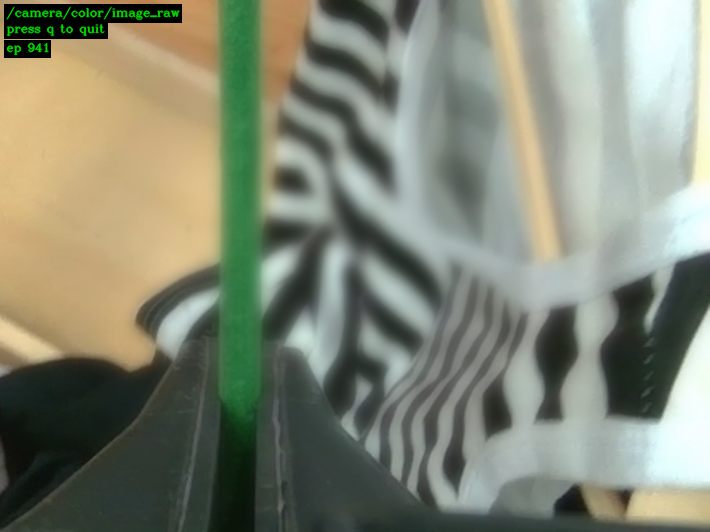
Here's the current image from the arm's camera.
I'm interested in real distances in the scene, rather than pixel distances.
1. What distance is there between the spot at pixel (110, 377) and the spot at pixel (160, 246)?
Straight line: 6.4 inches.
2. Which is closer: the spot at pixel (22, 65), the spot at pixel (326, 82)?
The closer one is the spot at pixel (326, 82).
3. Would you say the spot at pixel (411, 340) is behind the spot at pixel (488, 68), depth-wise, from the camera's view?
yes
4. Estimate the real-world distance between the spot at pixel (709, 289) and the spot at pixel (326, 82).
I'd say 14.0 inches.
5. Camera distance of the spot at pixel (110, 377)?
Roughly 19.9 inches.
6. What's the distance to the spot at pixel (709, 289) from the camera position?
Depth: 7.2 inches.
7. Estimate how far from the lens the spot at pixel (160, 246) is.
Depth: 25.6 inches.
